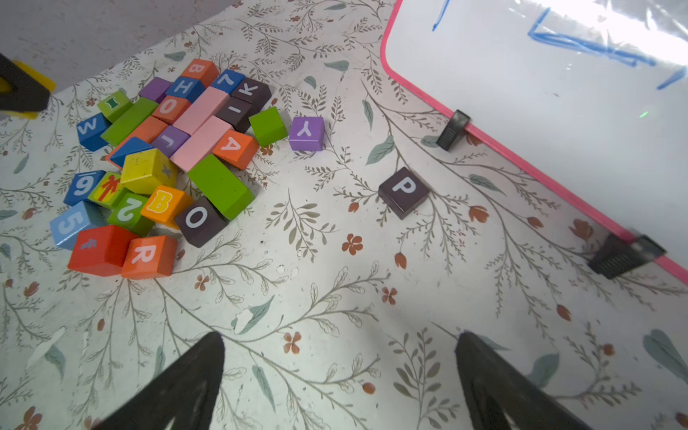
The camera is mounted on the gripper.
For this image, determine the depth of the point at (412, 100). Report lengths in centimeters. About 25.6 cm.
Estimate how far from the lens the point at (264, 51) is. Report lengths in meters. Its depth is about 0.316 m.
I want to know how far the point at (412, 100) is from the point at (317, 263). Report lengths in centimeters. approx 18.8 cm
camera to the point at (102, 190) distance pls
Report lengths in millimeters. It's 219 mm away.
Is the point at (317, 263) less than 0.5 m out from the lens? yep
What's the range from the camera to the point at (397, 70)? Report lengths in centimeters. 23.6 cm from the camera.
